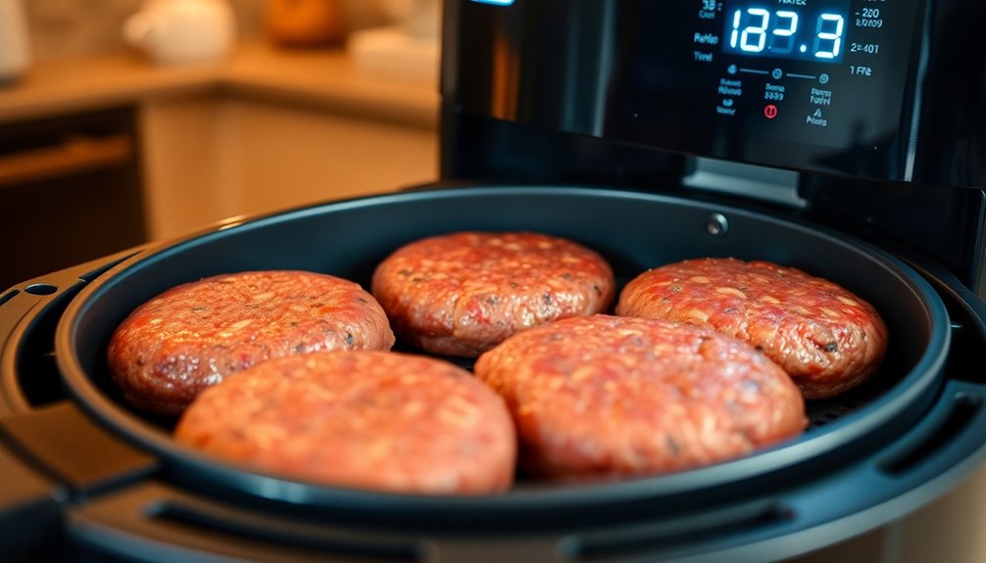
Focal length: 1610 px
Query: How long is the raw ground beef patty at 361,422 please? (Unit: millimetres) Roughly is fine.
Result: 98
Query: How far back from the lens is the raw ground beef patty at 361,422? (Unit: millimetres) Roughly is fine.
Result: 475
